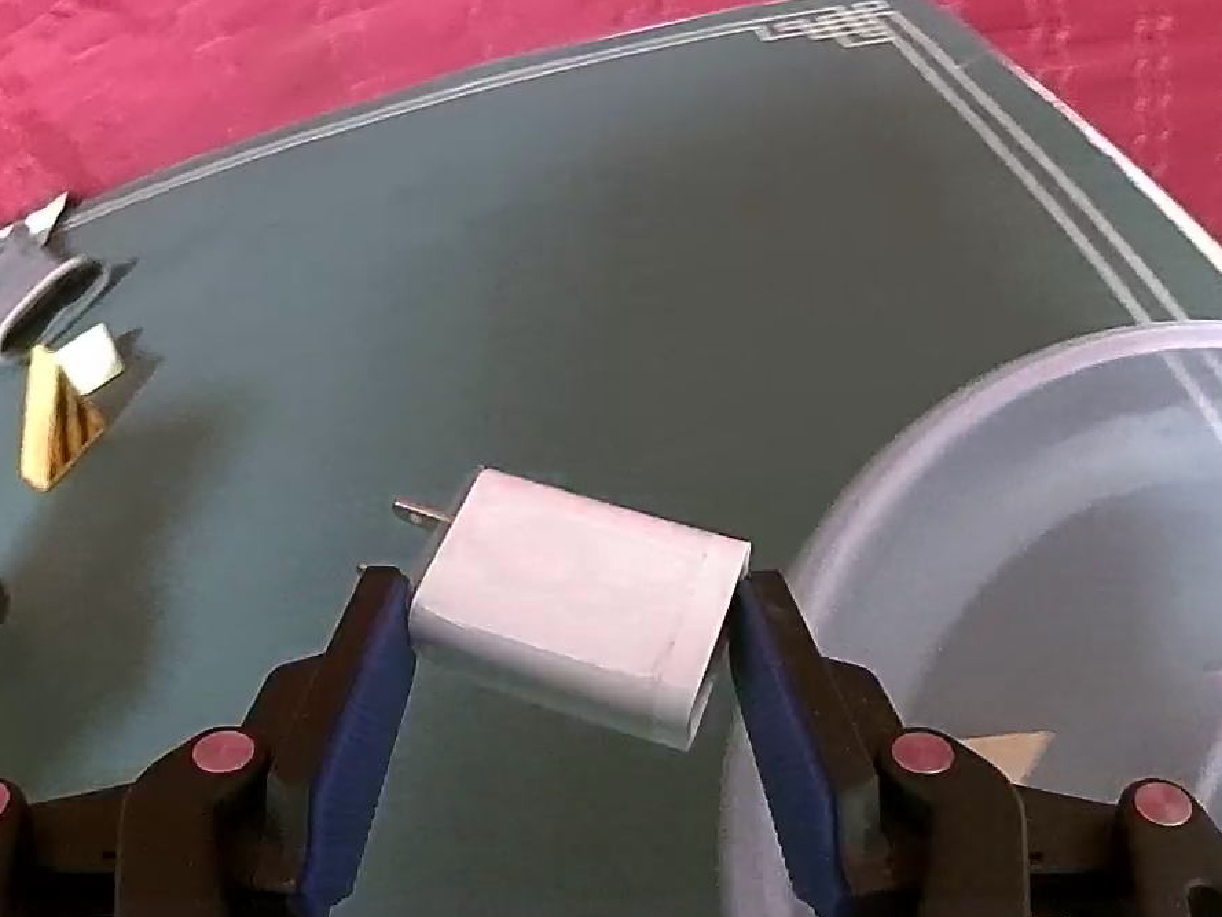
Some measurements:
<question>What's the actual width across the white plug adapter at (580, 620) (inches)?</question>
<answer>1.2 in wide.</answer>
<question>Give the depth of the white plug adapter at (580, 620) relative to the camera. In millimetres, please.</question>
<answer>Roughly 109 mm.</answer>
